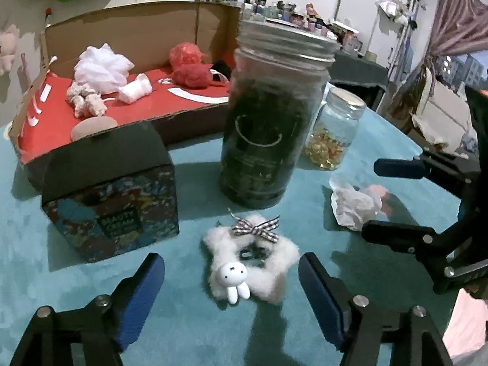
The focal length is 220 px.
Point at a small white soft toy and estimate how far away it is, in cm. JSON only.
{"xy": [233, 274], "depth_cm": 11.6}
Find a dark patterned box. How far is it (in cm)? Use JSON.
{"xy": [109, 185], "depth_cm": 8.8}
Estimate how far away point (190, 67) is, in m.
0.294
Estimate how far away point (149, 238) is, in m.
0.133
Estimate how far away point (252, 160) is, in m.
0.140
